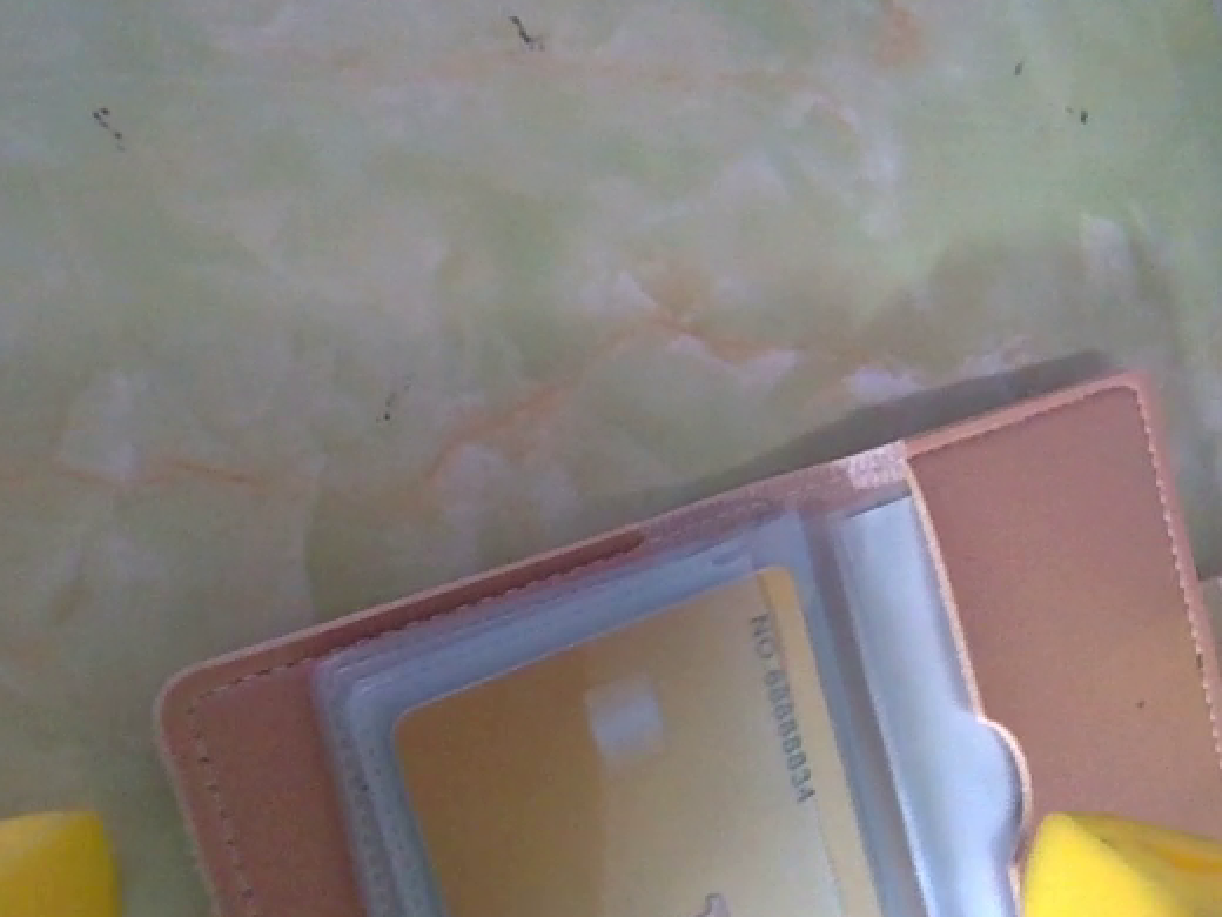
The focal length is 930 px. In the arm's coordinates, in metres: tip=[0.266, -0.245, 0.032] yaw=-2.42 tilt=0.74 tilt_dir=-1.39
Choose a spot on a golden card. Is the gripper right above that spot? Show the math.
Golden card: pixel (630, 802)
Where the gripper would land: (520, 777)
Offset right in the image: about 0.014 m
Offset up in the image: about -0.005 m
Image right, in the arm's axes = (cos(yaw), sin(yaw)) = (cos(-2.42), sin(-2.42)) = (-0.751, -0.661)
Image up, in the arm's axes = (-sin(yaw), cos(yaw)) = (0.661, -0.751)
Move = offset right * image right + offset up * image up = 0.014 * (-0.751, -0.661) + (-0.005) * (0.661, -0.751) = (-0.014, -0.005) m
Target = tip + move = (0.266, -0.245) + (-0.014, -0.005) = (0.252, -0.250) m
Length of the move = sqrt((-0.014)^2 + (-0.005)^2) = 0.015 m
Lined up (within 0.02 m)? 0.015 < 0.02, so yes
